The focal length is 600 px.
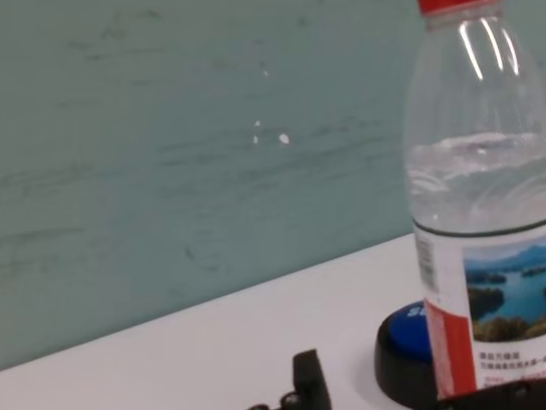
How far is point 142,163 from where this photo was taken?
0.491 metres

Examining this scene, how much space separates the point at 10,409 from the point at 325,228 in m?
0.296

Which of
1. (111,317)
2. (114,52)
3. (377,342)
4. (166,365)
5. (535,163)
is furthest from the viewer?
(111,317)

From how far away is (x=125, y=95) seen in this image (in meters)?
0.477

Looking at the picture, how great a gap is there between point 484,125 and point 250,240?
1.114ft

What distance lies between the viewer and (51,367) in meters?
0.469

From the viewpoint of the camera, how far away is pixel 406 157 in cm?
24.3

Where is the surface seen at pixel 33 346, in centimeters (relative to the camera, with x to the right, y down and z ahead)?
(-19.0, 11.3, 49.0)

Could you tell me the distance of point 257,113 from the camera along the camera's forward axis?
51.8 cm

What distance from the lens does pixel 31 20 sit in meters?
0.443

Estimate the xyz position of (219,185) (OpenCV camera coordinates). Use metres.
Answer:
(-0.046, -0.017, 0.518)

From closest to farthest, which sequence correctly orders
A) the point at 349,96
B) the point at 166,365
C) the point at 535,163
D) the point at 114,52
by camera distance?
the point at 535,163 < the point at 166,365 < the point at 114,52 < the point at 349,96

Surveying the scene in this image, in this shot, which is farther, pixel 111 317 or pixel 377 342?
pixel 111 317

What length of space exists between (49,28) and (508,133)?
35.1cm

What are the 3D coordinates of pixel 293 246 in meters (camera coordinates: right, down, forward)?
(0.019, 0.039, 0.557)

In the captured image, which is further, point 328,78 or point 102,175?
point 328,78

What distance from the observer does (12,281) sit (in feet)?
1.556

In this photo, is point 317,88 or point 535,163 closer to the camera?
point 535,163

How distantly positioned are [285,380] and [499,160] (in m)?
0.226

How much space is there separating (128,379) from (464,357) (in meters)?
0.265

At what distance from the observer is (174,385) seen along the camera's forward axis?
40.9 cm

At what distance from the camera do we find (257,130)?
1.709 ft

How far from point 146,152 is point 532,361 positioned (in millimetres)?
344
